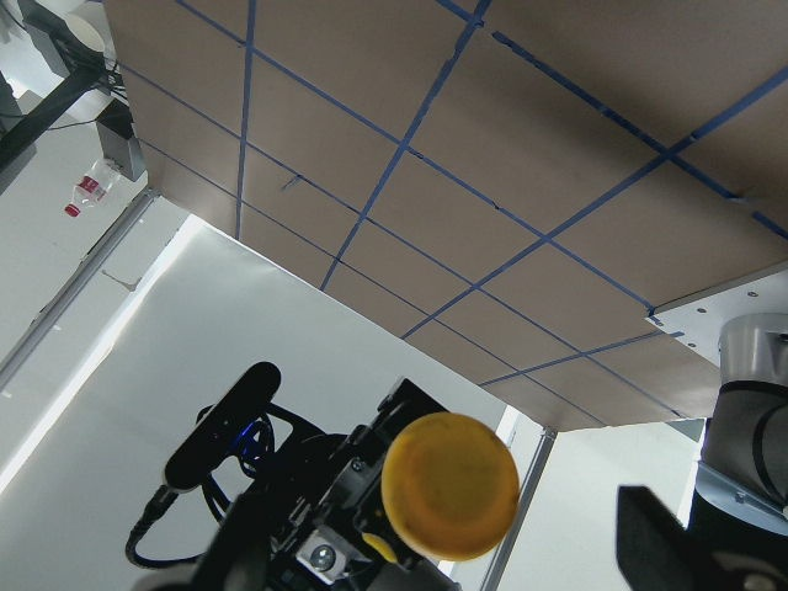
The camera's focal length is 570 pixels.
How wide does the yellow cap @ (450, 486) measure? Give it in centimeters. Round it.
4
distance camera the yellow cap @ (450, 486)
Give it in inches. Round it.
6
